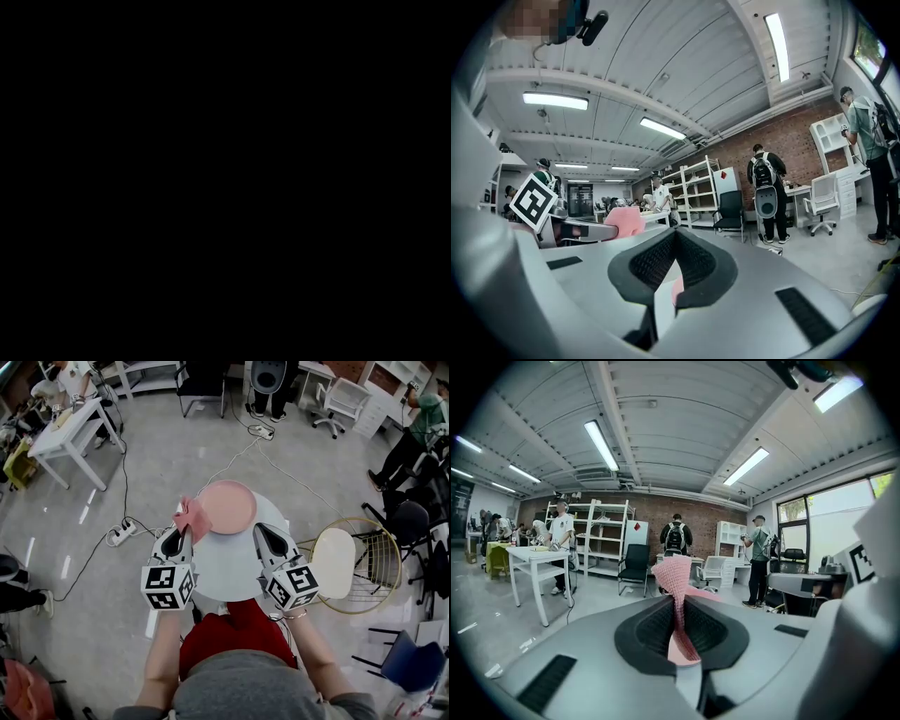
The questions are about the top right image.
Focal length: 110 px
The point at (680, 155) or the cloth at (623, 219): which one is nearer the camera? the cloth at (623, 219)
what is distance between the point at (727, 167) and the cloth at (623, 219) approximately 9.9 ft
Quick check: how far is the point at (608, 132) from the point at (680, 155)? approximately 8.1 ft
